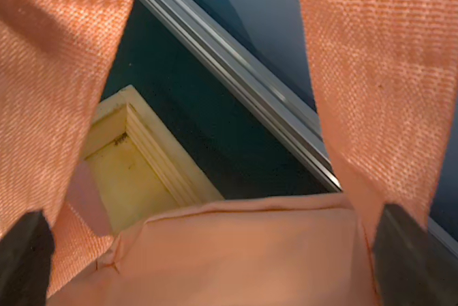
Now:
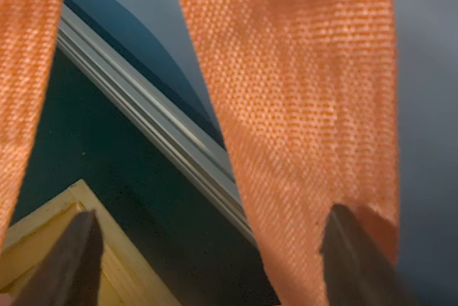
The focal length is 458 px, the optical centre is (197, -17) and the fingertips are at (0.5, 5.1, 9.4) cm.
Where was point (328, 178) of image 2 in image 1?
[397, 42]
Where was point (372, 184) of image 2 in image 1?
[438, 47]
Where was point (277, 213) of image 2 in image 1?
[342, 79]
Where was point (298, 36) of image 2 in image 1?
out of view
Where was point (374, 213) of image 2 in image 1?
[437, 75]
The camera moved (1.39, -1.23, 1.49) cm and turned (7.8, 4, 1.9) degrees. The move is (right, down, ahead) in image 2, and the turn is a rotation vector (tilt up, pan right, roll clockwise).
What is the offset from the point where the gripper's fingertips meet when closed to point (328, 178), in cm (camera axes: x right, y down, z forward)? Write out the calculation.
Match in image 1: (397, 42)
Lens distortion: small, but non-square pixels can throw off triangulation
Depth by eye ≈ 9.5 cm
Right of the camera ≈ 2.7 cm
Down from the camera ≈ 3.8 cm
Offset = (right, down, depth) - fingertips = (2.7, 3.8, 9.5) - (0.5, 5.1, 9.4) = (2.2, -1.3, 0.1) cm
Between the fingers? maybe
